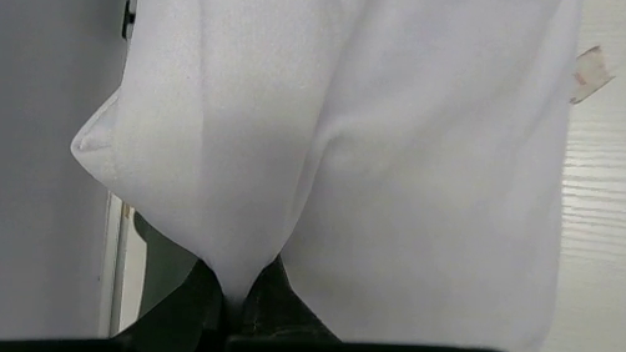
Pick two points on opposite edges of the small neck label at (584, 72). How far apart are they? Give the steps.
Physical size ~ 2.0 cm
Edge pixels: (576, 60), (596, 90)
Size in pixels = sqrt((596 - 576)**2 + (90 - 60)**2) = 36 px
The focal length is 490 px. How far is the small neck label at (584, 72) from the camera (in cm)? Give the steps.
Depth = focal length * physical size / size in pixels = 490 * 2.0 / 36 = 27.2 cm
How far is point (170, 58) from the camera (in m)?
0.13
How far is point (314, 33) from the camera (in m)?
0.13
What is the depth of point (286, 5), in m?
0.12
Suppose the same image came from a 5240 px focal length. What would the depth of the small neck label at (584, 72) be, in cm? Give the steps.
Depth = focal length * physical size / size in pixels = 5240 * 2.0 / 36 = 291.1 cm
